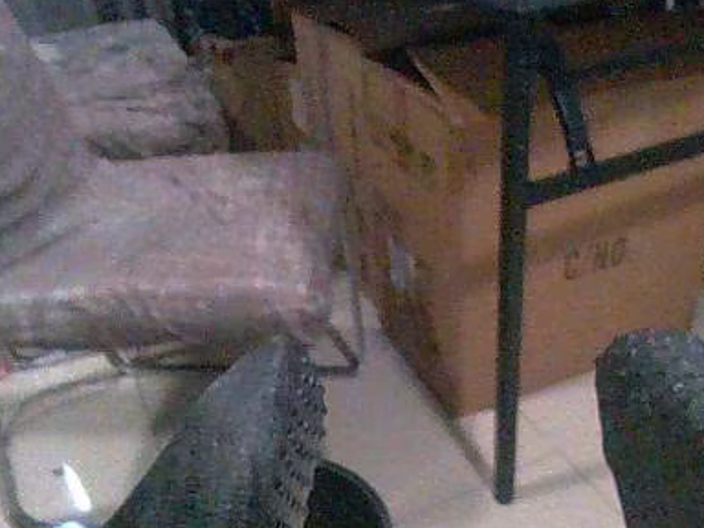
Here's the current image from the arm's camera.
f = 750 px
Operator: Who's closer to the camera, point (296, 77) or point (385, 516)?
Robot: Of point (385, 516) and point (296, 77), the one nearer the lens is point (385, 516).
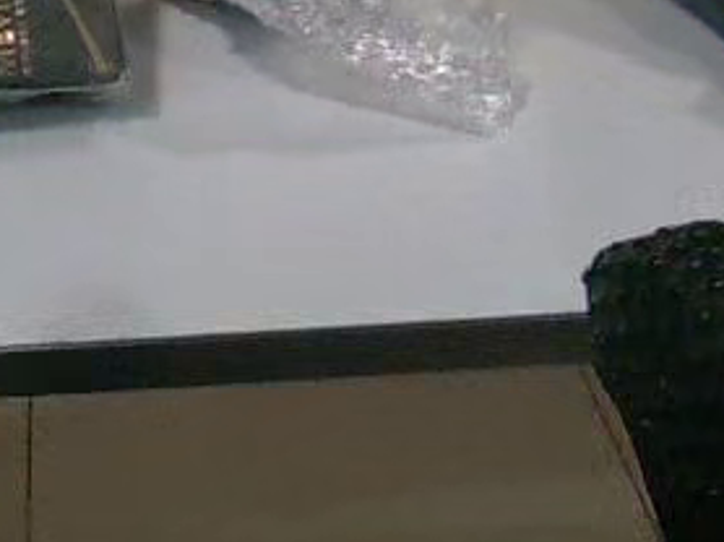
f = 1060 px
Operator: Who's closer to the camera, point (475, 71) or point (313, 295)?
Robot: Of point (313, 295) and point (475, 71), the one nearer the lens is point (313, 295).
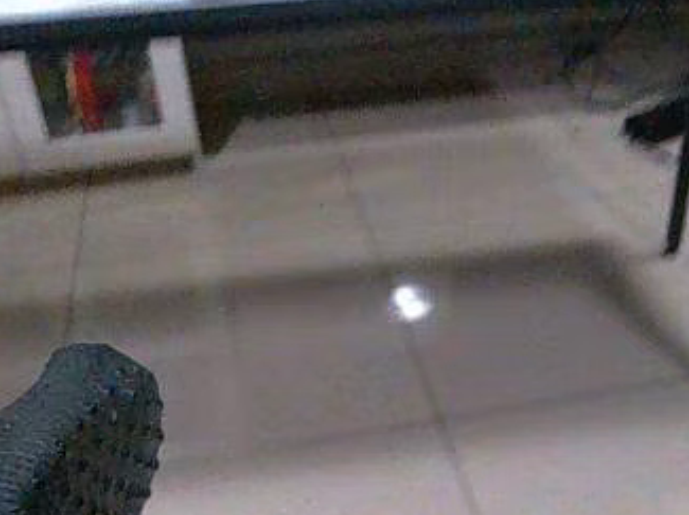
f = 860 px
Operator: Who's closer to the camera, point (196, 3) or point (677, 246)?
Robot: Of point (677, 246) and point (196, 3), the one nearer the lens is point (196, 3).
